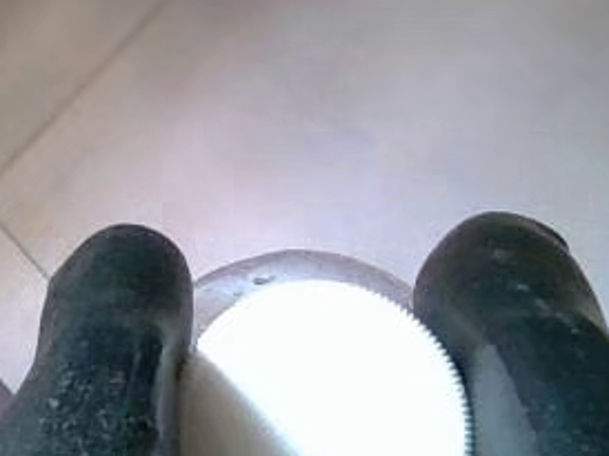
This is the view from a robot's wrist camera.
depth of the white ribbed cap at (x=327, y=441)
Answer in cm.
about 7.9 centimetres
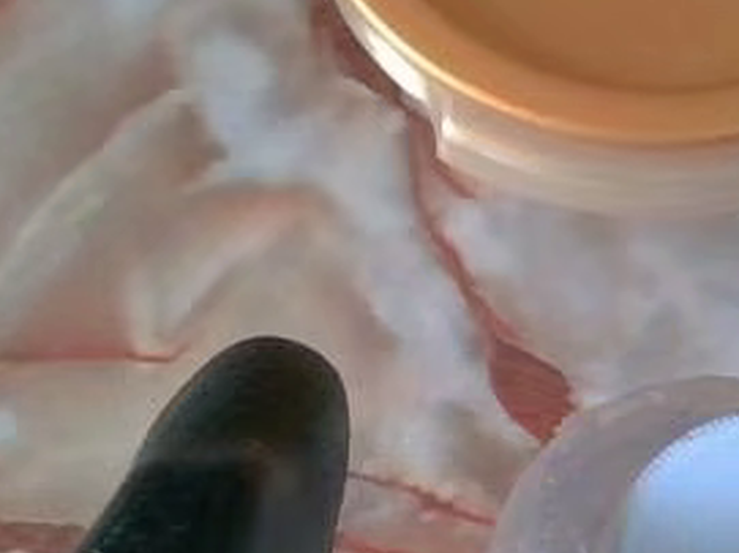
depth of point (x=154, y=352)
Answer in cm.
about 24.0 centimetres
